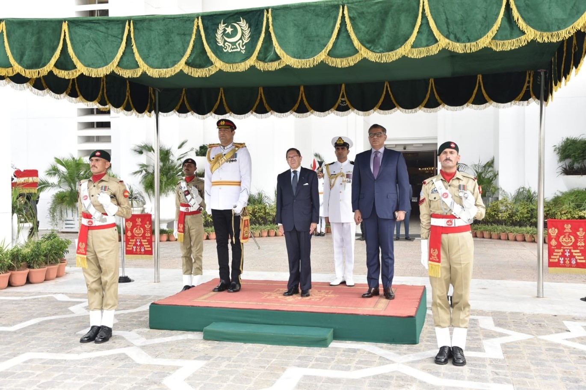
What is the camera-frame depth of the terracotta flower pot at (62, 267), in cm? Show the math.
Edge pixels: (63, 258), (60, 277)
Real size parallel to the image plane ≈ 32.2 cm
Size in pixels = √((63 − 60)² + (277 − 258)²) = 19 px
Focal length ≈ 540 px
Distance = focal length × real size / size in pixels = 540 × 32.2 / 19 = 915.2 cm
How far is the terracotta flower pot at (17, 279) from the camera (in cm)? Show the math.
Edge pixels: (9, 277), (27, 277)
Real size parallel to the image plane ≈ 26.9 cm
Size in pixels = 27 − 9 = 18 px
Distance = focal length × real size / size in pixels = 540 × 26.9 / 18 = 807.0 cm
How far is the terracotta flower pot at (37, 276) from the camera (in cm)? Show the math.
Edge pixels: (27, 275), (45, 275)
Real size parallel to the image plane ≈ 27.2 cm
Size in pixels = 45 − 27 = 18 px
Distance = focal length × real size / size in pixels = 540 × 27.2 / 18 = 816.0 cm
